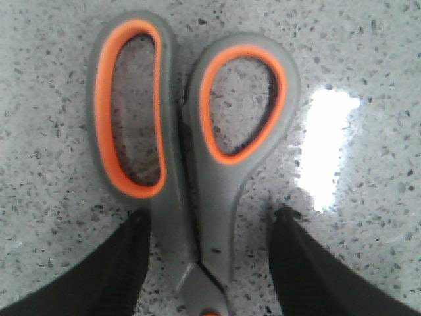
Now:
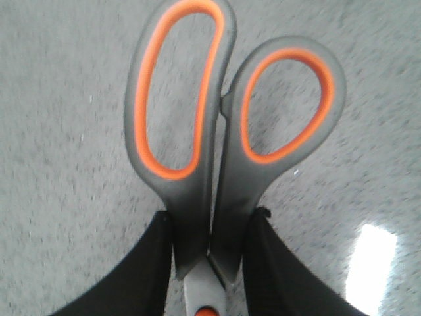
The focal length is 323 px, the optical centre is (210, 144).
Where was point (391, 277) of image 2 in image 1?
out of view
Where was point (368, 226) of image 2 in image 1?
out of view
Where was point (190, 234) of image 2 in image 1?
moved
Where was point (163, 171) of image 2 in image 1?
moved
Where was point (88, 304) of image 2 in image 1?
on the gripper
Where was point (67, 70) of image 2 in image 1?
out of view
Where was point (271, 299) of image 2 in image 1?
on the gripper
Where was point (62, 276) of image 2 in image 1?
out of view
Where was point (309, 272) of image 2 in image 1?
on the gripper
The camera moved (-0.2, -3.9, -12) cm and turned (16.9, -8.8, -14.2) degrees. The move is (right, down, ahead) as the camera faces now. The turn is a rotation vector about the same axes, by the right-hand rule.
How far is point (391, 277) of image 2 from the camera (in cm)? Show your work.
In image 1: out of view, so can't triangulate
Estimated depth: about 21.6 cm
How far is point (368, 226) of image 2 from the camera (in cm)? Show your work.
In image 1: out of view, so can't triangulate
Estimated depth: about 22.7 cm
